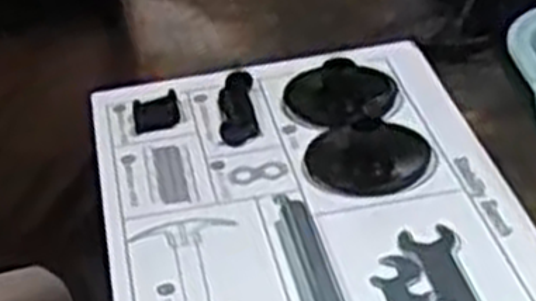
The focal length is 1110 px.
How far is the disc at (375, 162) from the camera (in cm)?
63.4
